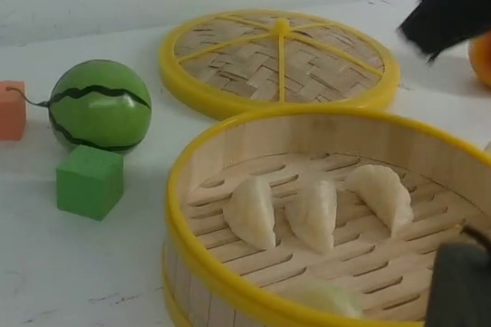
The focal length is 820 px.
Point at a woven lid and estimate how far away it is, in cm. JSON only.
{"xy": [251, 60], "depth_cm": 70.4}
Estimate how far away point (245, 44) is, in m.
0.722
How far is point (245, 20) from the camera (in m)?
0.754
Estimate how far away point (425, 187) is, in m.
0.543
